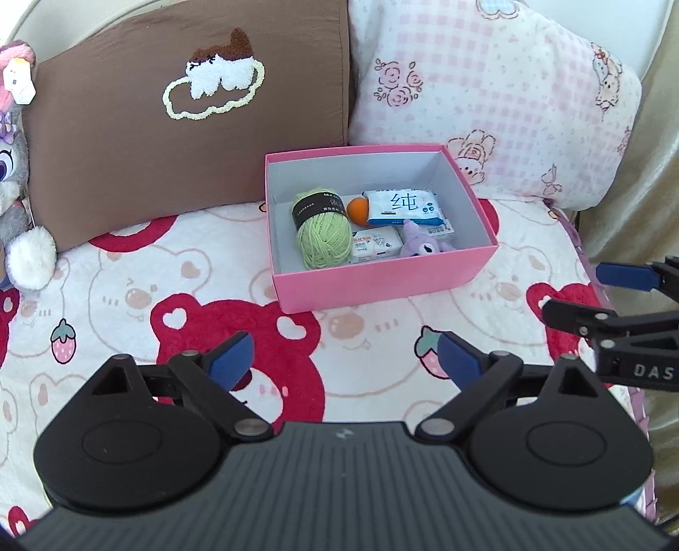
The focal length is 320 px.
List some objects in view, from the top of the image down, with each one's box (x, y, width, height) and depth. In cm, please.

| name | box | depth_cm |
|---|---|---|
| brown pillow | [23, 0, 327, 251] | 36.9 |
| pink white pillow | [349, 0, 292, 210] | 42.8 |
| pink box | [266, 145, 232, 169] | 49.3 |
| green yarn ball | [293, 189, 60, 80] | 41.4 |
| blue white tissue pack | [363, 189, 81, 37] | 46.8 |
| orange ball | [346, 197, 22, 30] | 48.3 |
| small white box | [420, 219, 35, 19] | 47.8 |
| purple plush toy | [399, 220, 57, 38] | 43.7 |
| small white box | [350, 226, 53, 38] | 46.7 |

